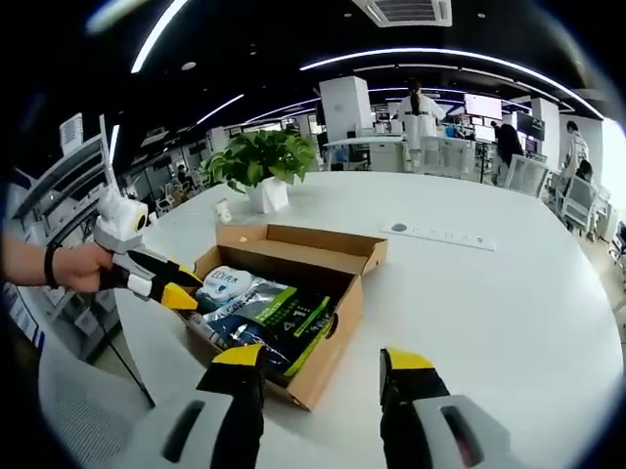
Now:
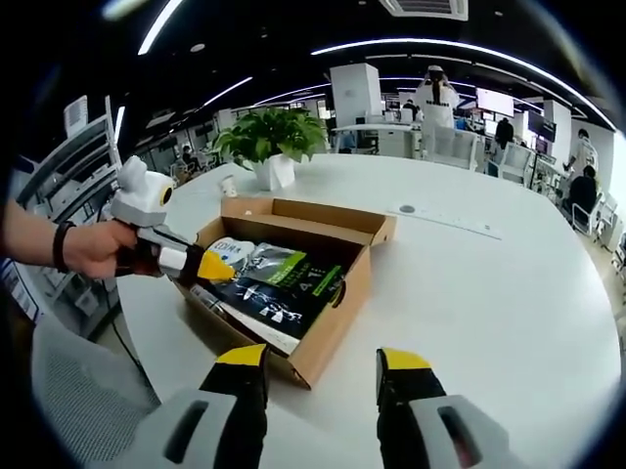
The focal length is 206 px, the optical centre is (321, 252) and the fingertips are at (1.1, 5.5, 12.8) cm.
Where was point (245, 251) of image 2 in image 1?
[241, 281]
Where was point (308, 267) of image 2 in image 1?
[295, 304]
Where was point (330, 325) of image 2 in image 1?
[324, 356]
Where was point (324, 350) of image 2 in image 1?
[319, 378]
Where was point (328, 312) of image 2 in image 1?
[321, 343]
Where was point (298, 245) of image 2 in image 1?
[290, 277]
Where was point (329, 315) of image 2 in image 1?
[322, 346]
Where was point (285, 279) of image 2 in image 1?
[271, 317]
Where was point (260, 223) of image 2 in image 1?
[254, 253]
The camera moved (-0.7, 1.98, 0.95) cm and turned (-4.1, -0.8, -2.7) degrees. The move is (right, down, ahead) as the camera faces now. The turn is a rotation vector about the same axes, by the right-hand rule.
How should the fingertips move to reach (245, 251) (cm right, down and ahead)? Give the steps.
Match in image 1: (241, 281)
Lens distortion: too large to triangulate
Depth by eye ≈ 29.8 cm
Right of the camera ≈ -11.6 cm
Down from the camera ≈ -0.1 cm
From the fingertips = (right, down, depth) - fingertips = (-11.6, -0.1, 29.8) - (1.1, 5.5, 12.8) = (-12.7, -5.6, 17.0) cm
Is that point where the fingertips would close? no
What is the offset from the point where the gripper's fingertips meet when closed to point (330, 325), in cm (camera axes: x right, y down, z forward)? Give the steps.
Match in image 1: (324, 356)
Lens distortion: too large to triangulate
Depth by eye ≈ 18.0 cm
Right of the camera ≈ 0.8 cm
Down from the camera ≈ 6.7 cm
From the fingertips = (right, down, depth) - fingertips = (0.8, 6.7, 18.0) - (1.1, 5.5, 12.8) = (-0.3, 1.2, 5.2) cm
Is that point where the fingertips would close? no
